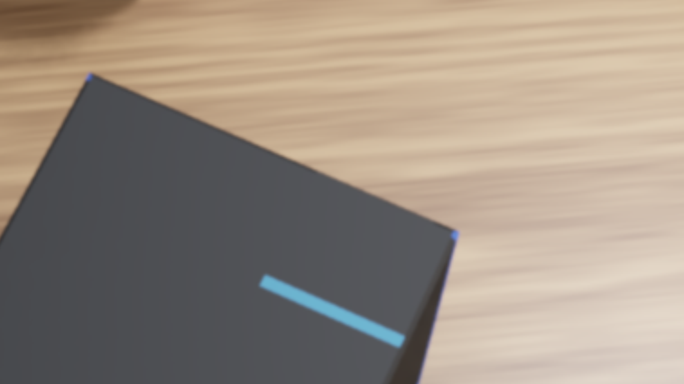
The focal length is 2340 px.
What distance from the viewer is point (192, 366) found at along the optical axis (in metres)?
0.35

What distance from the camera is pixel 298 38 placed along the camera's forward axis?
0.61m

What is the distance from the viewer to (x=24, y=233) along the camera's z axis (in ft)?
1.16

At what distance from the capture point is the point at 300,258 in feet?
1.16

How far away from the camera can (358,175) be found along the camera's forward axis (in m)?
0.59
